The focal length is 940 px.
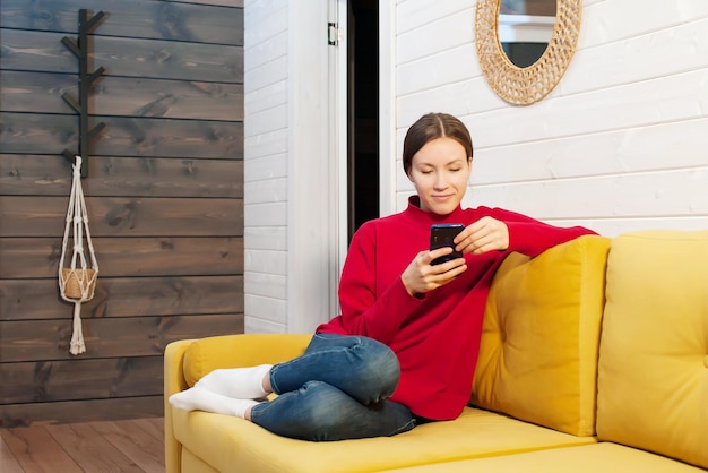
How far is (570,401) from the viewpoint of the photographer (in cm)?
202

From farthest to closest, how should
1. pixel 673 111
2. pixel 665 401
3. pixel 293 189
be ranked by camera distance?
1. pixel 293 189
2. pixel 673 111
3. pixel 665 401

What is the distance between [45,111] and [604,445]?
10.5 ft

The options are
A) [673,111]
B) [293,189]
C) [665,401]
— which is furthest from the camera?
[293,189]

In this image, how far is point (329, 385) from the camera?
204cm

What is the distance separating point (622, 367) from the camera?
1891 mm

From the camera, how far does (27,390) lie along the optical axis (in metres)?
4.28

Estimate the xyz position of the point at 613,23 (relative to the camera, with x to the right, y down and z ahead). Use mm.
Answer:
(650, -534, 2354)

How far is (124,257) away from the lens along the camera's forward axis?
4430mm

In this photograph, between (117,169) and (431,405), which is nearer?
(431,405)

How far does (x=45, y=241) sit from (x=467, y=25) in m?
2.33

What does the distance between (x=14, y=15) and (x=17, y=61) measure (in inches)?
8.3

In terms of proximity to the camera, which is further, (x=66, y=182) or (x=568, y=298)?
(x=66, y=182)

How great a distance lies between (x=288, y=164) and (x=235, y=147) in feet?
2.05

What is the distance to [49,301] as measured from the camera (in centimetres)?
430

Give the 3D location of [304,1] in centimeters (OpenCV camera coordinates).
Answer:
(-21, -101, 406)

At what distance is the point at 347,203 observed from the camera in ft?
13.8

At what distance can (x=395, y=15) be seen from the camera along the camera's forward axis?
3336 mm

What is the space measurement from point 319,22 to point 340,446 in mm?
2573

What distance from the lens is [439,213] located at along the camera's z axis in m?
2.31

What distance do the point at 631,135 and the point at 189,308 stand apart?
275cm

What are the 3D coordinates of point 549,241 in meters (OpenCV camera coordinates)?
(0.45, 0.01, 2.16)

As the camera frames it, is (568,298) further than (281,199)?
No
